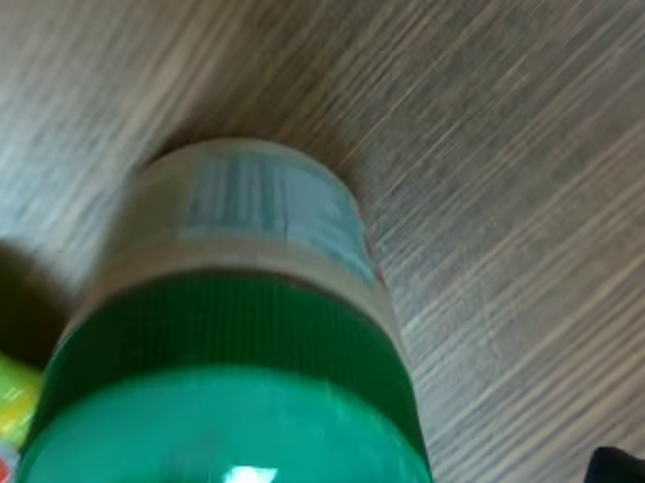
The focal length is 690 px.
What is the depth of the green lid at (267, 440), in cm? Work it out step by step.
Real size ≈ 5.8 cm
Endpoints: (30, 440), (420, 440)
Size in the image = 420 - 30 = 390 px
Distance from the camera = focal length × real size / size in the image = 690 × 5.8 / 390 = 10.3 cm
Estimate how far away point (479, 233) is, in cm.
17.7
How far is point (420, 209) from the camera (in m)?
0.174
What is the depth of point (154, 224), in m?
0.133
